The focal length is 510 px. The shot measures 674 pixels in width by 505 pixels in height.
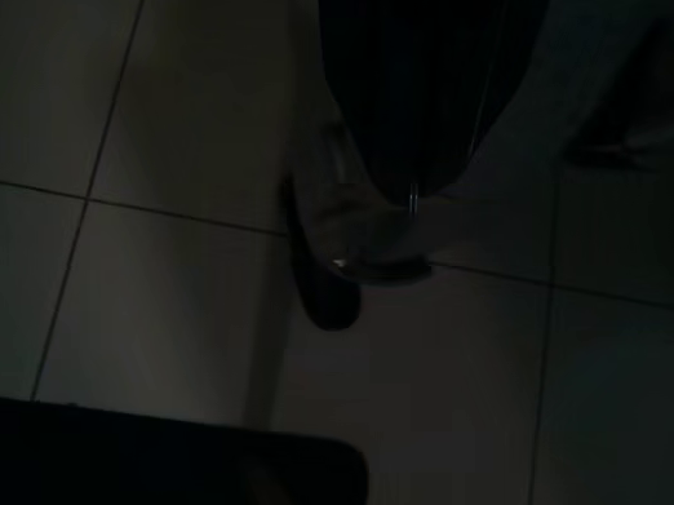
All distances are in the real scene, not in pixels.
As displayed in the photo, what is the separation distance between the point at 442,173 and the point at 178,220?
564mm

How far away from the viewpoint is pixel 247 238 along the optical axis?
61.7 centimetres

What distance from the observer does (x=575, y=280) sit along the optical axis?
650 millimetres

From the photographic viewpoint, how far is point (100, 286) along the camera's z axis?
0.60 m

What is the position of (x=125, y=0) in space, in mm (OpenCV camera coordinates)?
(-260, -311, 646)

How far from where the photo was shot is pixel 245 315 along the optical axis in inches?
23.85

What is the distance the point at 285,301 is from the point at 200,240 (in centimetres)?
12.3

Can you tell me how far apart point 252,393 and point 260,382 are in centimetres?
1.4

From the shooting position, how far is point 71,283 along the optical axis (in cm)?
59.6

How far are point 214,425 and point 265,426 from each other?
5.7cm

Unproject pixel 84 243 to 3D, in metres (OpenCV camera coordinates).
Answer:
(-0.289, -0.010, 0.603)

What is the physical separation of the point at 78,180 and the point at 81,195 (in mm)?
19

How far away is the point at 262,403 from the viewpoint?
1.955ft

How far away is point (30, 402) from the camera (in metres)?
0.58

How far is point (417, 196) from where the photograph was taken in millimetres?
97

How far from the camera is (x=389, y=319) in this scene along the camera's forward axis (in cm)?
62.0

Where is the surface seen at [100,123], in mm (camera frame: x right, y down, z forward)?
(-281, -153, 624)

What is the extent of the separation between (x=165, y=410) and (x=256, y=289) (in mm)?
167
